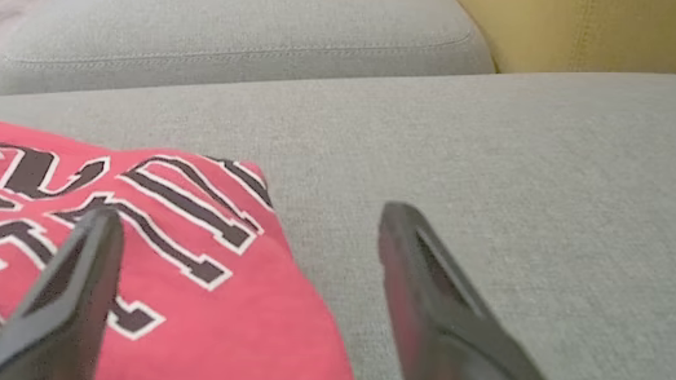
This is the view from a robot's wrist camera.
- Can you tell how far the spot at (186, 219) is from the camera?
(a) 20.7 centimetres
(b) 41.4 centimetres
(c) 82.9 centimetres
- a
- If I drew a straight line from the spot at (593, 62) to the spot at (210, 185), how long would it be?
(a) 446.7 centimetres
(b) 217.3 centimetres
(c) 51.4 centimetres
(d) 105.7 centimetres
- c
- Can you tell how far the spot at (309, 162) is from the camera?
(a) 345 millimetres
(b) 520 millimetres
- a
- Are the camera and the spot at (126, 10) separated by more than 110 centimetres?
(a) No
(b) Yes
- a
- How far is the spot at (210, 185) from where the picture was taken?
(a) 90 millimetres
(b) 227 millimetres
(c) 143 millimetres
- b
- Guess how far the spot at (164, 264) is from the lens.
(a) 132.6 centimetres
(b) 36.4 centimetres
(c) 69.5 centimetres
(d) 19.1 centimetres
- d
